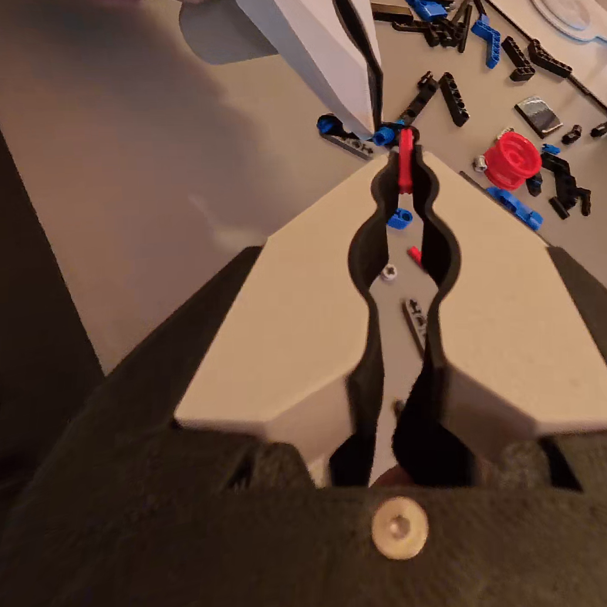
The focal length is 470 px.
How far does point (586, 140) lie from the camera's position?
1.012ft

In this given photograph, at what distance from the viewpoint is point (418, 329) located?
21.1 cm

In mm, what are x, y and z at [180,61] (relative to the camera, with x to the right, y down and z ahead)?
(-57, -118, 226)

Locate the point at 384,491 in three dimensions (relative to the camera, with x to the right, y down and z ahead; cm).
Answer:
(1.0, 2.0, 5.7)

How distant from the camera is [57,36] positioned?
0.21 metres

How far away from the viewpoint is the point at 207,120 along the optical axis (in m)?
0.22

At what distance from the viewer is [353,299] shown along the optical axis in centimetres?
8.4

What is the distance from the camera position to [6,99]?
0.648 ft

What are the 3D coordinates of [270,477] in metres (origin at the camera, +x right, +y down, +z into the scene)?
(-0.002, 0.020, 0.065)

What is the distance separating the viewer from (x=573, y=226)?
0.27 metres

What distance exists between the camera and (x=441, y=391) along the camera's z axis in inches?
3.03

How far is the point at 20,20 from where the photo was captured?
209 mm
